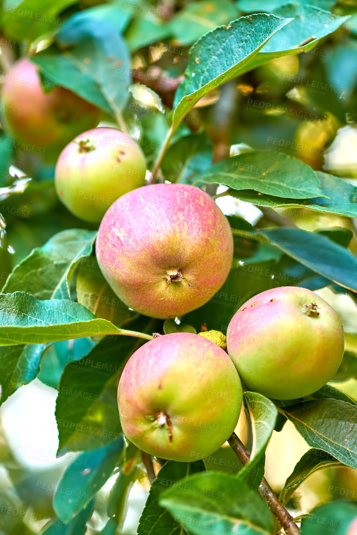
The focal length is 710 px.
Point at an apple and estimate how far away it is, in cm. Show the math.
Pixel: (164, 249)
Endpoints: (97, 253), (232, 244)
Size in the image = sqrt((232 - 97)^2 + (253 - 244)^2) = 135 px
Real size ≈ 6.7 cm
Distance = focal length * real size / size in the image = 710 * 6.7 / 135 = 35.2 cm
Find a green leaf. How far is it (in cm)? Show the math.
Pixel: (93, 393)
Endpoints: (63, 454), (141, 316)
Size in the image = sqrt((141 - 63)^2 + (454 - 316)^2) = 159 px
Real size ≈ 9.0 cm
Distance = focal length * real size / size in the image = 710 * 9.0 / 159 = 40.2 cm
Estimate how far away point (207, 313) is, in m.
0.403
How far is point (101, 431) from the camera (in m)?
0.408
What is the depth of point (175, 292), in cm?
35.2
